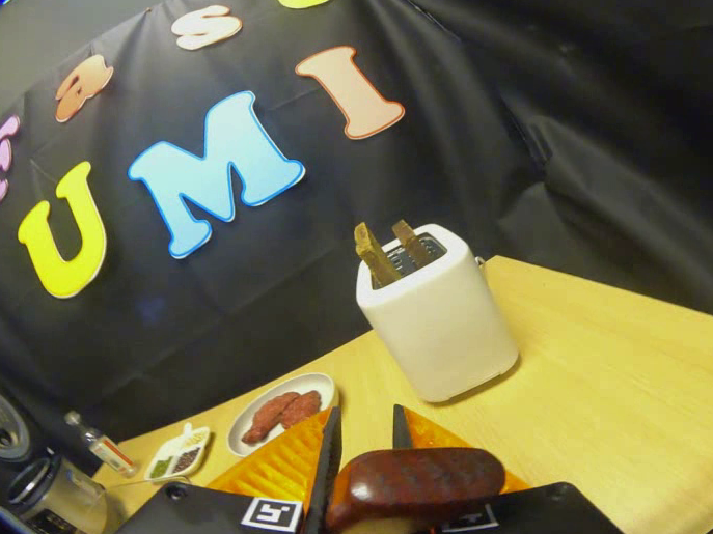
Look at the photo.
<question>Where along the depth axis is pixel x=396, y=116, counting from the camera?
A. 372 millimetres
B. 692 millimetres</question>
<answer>B</answer>
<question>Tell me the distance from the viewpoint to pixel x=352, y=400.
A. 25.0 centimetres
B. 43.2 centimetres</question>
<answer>B</answer>
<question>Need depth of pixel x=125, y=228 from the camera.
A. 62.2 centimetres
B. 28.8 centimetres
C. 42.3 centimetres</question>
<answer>A</answer>
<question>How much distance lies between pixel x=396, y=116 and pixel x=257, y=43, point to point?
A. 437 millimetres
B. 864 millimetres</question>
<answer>A</answer>
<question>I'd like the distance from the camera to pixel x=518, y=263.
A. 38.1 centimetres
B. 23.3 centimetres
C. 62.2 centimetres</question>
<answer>C</answer>
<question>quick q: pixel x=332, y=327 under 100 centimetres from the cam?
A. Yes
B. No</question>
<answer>A</answer>
